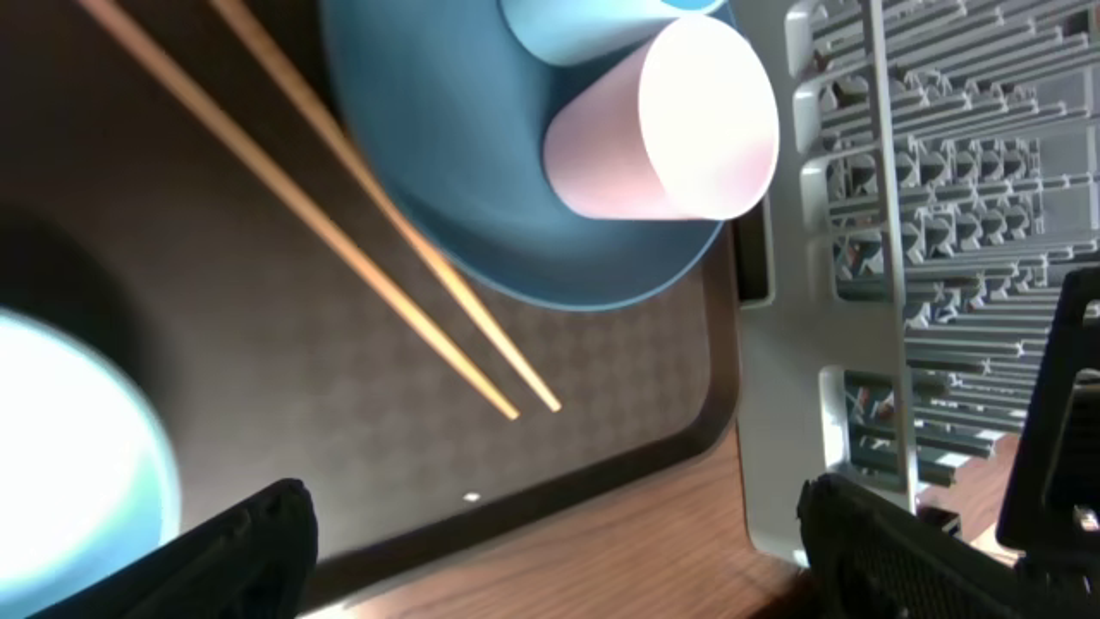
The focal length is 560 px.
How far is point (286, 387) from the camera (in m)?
0.210
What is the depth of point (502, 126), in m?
0.256
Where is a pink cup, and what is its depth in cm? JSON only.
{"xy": [662, 140], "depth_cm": 19.9}
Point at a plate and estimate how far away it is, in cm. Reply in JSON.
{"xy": [452, 100], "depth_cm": 24.3}
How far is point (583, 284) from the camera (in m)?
0.242
